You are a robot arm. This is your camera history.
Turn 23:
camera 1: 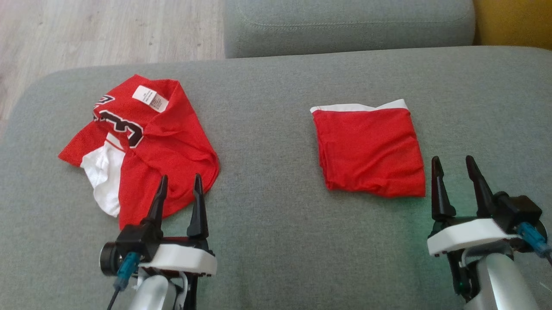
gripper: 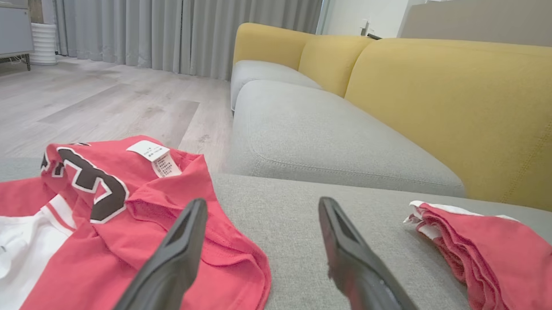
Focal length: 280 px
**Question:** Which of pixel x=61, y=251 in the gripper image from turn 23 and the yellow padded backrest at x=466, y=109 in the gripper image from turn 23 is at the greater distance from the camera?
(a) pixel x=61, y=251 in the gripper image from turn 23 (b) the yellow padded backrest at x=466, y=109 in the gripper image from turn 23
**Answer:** b

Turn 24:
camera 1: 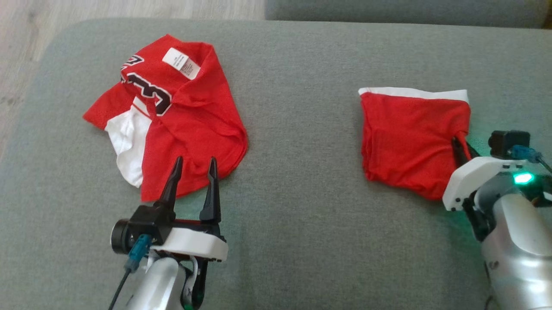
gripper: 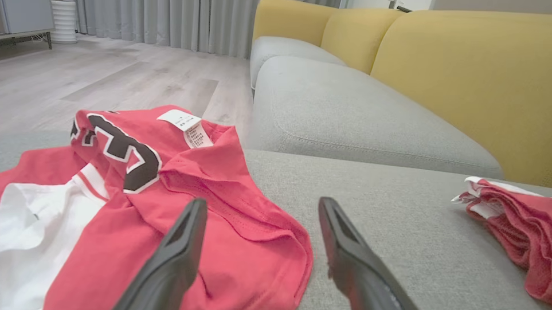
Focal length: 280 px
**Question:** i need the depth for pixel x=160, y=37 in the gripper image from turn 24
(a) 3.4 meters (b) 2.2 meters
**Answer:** a

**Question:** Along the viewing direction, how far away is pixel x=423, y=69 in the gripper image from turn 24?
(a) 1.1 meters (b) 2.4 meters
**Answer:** a

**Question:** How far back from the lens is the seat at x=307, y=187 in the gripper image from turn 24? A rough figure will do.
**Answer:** 0.3 meters

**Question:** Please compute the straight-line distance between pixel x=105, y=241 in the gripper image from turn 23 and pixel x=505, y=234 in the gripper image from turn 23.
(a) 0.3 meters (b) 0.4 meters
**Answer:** b

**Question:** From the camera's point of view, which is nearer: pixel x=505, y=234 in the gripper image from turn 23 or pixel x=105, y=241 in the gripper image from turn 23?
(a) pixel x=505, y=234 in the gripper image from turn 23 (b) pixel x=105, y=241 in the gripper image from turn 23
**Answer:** b

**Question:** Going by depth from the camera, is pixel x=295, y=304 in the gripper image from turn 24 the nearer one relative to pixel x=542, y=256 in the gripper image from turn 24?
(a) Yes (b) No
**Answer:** a

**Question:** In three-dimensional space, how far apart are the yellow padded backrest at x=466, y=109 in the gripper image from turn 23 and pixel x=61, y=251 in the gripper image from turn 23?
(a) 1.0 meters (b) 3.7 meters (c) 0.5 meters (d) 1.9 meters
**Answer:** a

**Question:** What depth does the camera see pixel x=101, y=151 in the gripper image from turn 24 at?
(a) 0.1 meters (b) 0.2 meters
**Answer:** b

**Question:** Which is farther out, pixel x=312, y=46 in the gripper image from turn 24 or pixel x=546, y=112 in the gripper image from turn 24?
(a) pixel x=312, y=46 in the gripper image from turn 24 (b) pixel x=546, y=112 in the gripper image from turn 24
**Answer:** a

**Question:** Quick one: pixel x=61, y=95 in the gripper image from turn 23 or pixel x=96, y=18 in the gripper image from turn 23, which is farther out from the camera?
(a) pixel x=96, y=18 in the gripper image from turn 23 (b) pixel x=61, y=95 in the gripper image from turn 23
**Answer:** a

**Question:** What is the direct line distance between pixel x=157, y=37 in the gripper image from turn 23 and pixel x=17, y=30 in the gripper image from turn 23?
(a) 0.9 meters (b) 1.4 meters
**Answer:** b

